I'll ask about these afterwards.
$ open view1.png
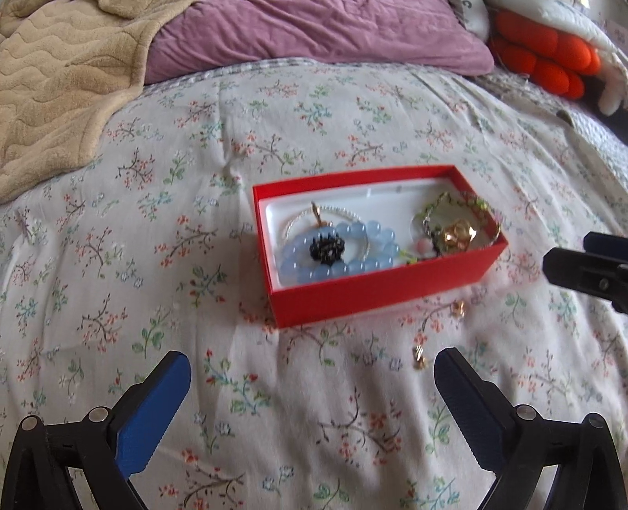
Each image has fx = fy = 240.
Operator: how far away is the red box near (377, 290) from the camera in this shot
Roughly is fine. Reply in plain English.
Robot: It's roughly 19 cm from the lens.
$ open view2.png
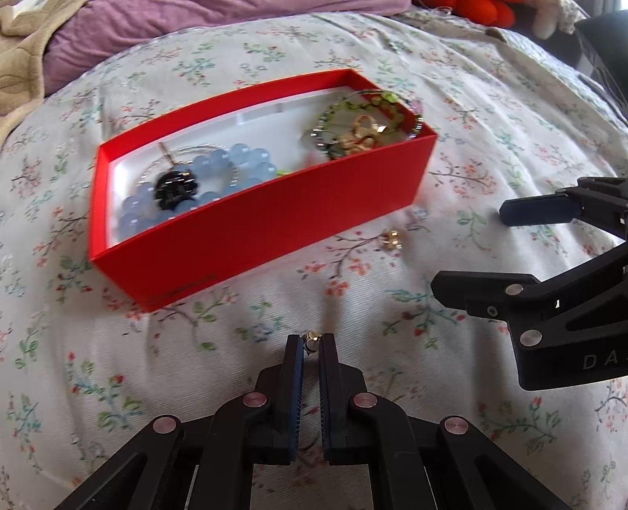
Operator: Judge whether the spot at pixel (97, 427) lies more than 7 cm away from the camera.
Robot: yes
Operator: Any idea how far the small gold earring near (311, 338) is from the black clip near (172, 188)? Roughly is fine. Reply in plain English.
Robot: approx 10 cm
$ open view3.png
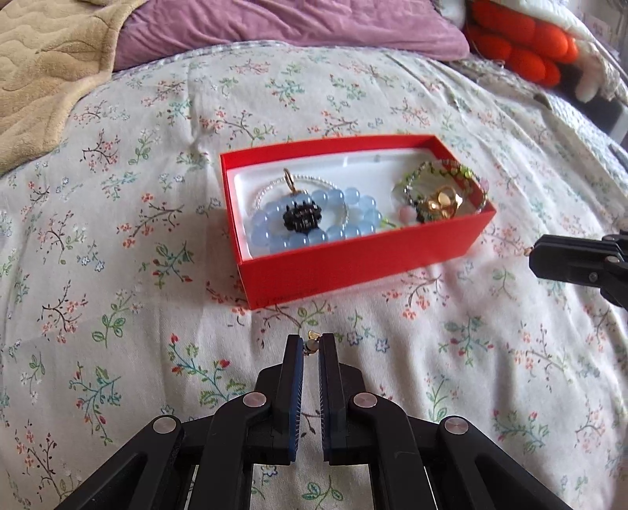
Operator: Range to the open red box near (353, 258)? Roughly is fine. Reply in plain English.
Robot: Roughly 17 cm from the viewpoint.
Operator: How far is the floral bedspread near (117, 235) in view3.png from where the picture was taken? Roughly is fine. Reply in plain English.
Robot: Its depth is about 20 cm.
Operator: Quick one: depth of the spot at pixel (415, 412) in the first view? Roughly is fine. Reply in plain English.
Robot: The spot at pixel (415, 412) in the first view sits about 17 cm away.
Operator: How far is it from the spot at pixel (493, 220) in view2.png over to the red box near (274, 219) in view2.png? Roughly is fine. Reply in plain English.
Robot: Approximately 14 cm.
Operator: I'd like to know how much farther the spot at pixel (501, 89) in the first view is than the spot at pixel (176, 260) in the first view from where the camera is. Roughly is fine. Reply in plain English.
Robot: 23 cm, approximately.
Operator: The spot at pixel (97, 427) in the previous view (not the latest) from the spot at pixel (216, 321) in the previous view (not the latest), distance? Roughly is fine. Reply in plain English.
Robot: Roughly 9 cm in a straight line.
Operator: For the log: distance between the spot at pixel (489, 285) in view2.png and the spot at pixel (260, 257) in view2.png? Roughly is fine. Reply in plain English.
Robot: The distance is about 11 cm.
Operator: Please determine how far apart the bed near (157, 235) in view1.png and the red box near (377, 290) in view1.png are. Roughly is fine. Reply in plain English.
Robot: That's roughly 20 cm.
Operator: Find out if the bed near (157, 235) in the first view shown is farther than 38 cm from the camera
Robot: no
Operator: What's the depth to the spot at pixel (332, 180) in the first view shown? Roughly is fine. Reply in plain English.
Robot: It's roughly 22 cm from the lens.
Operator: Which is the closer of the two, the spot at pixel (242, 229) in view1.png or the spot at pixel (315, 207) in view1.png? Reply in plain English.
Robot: The spot at pixel (315, 207) in view1.png is the nearer one.
